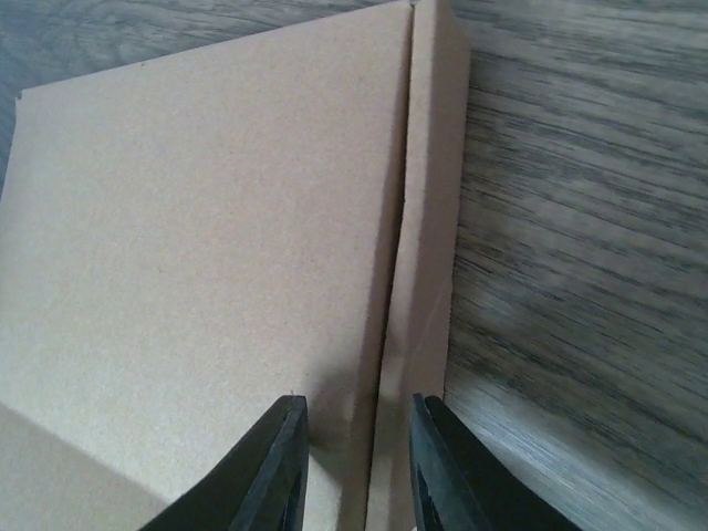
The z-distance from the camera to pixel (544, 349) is 11.0 centimeters.
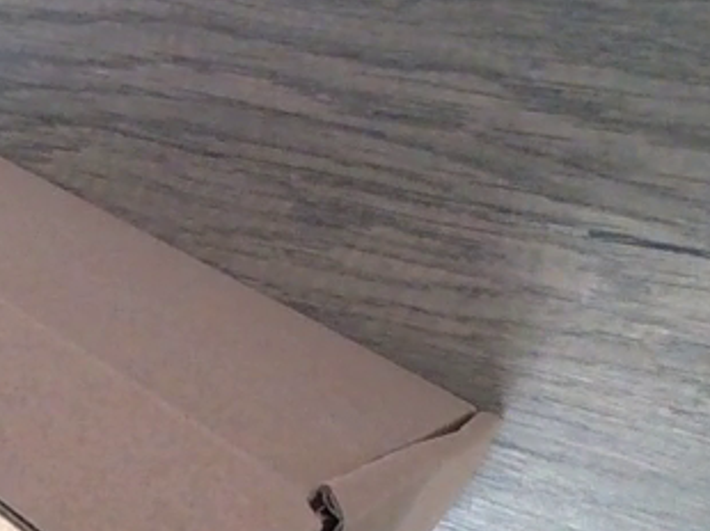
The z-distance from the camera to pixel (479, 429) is 19.9 centimeters.
